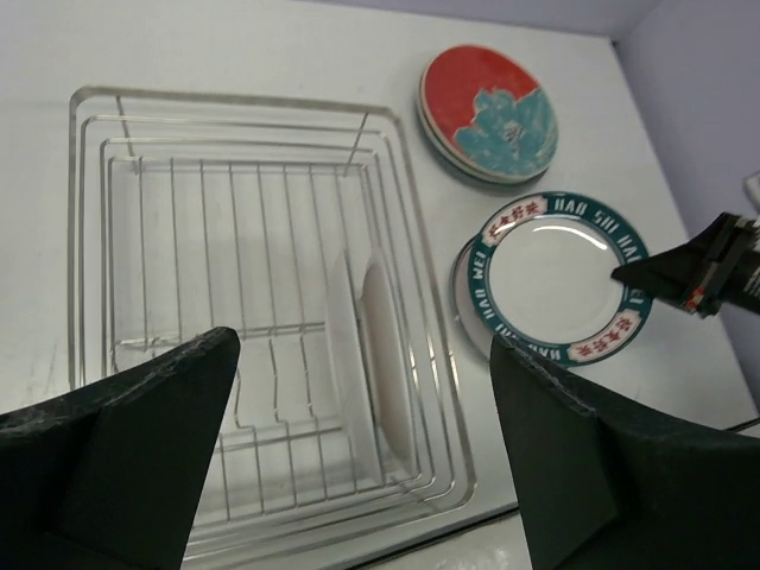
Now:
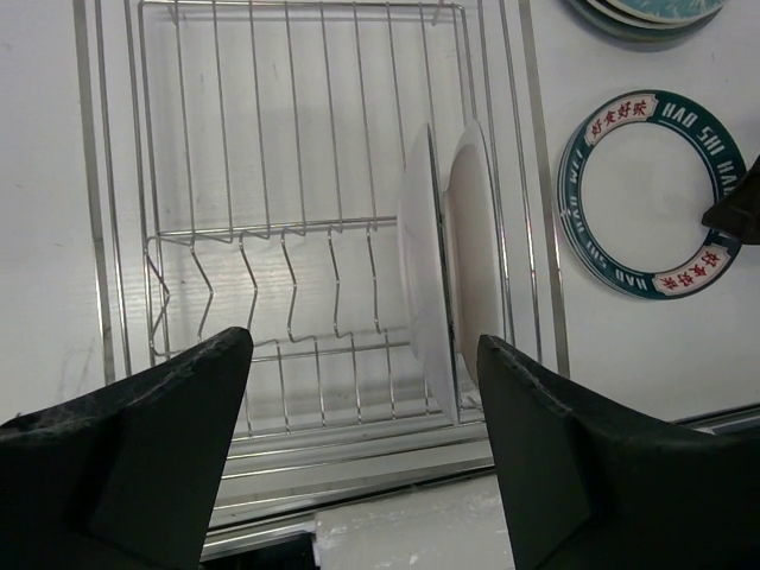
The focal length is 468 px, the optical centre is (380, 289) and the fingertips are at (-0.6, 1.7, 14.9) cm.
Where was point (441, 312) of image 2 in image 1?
[364, 394]
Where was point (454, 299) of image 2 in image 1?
[373, 386]
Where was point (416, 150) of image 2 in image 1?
[336, 268]
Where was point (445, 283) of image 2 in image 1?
[366, 371]
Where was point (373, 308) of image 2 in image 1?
[306, 396]
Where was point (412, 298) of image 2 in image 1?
[340, 384]
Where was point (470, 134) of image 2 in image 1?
[376, 256]
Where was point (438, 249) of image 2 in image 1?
[358, 342]
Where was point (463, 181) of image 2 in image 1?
[373, 291]
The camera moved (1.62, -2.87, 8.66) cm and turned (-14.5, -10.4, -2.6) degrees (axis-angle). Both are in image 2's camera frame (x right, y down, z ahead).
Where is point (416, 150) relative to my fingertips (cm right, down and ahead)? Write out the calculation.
Same point in image 1: (336, 268)
Lens distortion: small
Corrected for the turn = (336, 268) rotated by (14.5, 10.4, 2.6) degrees = (425, 145)
Disparity in x = 425 − 416 = 9 px, too small to triangulate
Depth ≈ 24.9 cm
Right of the camera = (x − centre x) × depth ÷ focal length = (416 − 380) × 24.9 ÷ 468 = 1.9 cm
Down from the camera = (y − centre y) × depth ÷ focal length = (150 − 289) × 24.9 ÷ 468 = -7.4 cm
Offset = (right, down, depth) − fingertips = (1.9, -7.4, 24.9) − (-0.6, 1.7, 14.9) = (2.5, -9.1, 10.0) cm
If I closed now, would that point be between the fingertips? no
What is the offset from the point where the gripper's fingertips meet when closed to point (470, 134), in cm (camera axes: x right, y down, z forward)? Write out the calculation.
Same point in image 1: (376, 256)
Lens distortion: small
Corrected for the turn = (376, 256) rotated by (14.5, 10.4, 2.6) degrees = (469, 132)
Disparity in y = 132 − 134 = -2 px, too small to triangulate
Depth ≈ 25.5 cm
Right of the camera = (x − centre x) × depth ÷ focal length = (470 − 380) × 25.5 ÷ 468 = 4.9 cm
Down from the camera = (y − centre y) × depth ÷ focal length = (134 − 289) × 25.5 ÷ 468 = -8.4 cm
Offset = (right, down, depth) − fingertips = (4.9, -8.4, 25.5) − (-0.6, 1.7, 14.9) = (5.5, -10.1, 10.6) cm
If I closed now, would that point be between the fingertips? no
